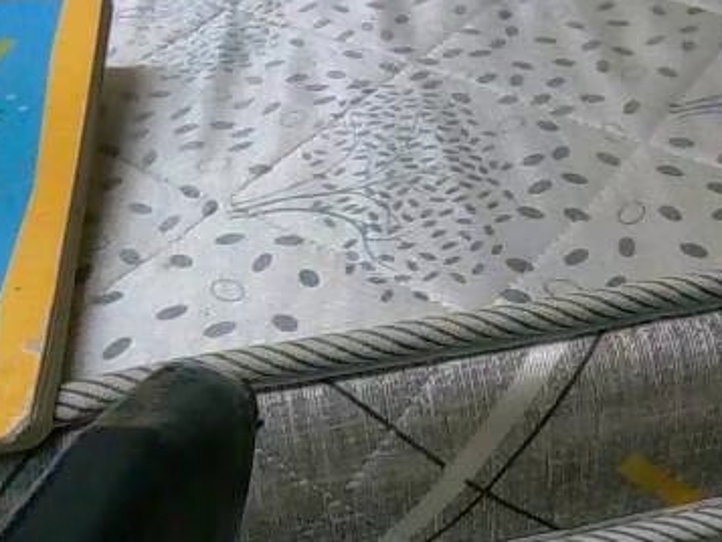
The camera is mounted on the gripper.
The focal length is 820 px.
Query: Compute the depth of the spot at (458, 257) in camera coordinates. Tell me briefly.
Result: Roughly 0.242m from the viewpoint.
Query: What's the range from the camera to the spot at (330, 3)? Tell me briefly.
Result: About 0.364m.
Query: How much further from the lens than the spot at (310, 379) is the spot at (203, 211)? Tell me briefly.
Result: Something like 0.054m.
